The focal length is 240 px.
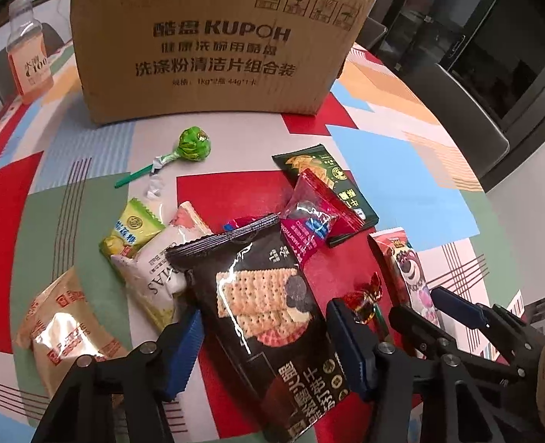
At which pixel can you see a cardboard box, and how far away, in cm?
(212, 46), 14.3 cm

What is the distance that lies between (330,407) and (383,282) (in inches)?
3.98

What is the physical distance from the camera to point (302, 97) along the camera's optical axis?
0.211 m

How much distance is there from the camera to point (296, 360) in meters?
0.101

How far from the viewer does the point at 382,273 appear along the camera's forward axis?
0.546 feet

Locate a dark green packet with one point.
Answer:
(328,181)

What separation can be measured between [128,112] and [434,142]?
17.74 inches

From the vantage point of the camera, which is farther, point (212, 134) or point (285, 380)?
point (212, 134)

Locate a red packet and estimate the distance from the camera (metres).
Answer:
(313,218), 0.136 metres

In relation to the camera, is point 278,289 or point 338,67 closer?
point 278,289

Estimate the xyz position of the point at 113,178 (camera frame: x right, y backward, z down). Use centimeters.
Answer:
(-12.2, -15.0, -3.6)

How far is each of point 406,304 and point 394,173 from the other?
149 millimetres

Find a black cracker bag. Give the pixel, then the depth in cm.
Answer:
(266, 311), 10.4 cm

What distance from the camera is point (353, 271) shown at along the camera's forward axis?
161mm

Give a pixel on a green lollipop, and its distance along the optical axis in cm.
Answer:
[192,144], 15.6 cm

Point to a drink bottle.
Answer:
[29,62]

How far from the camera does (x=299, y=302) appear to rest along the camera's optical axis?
0.112m

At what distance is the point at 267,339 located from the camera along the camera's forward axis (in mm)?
100

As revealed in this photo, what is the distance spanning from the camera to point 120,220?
118mm

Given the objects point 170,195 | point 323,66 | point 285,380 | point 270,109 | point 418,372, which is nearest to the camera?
point 418,372

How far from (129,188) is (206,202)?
6.1 cm

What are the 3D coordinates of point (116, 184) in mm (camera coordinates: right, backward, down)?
(-115, -146, -30)

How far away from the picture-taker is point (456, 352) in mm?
79
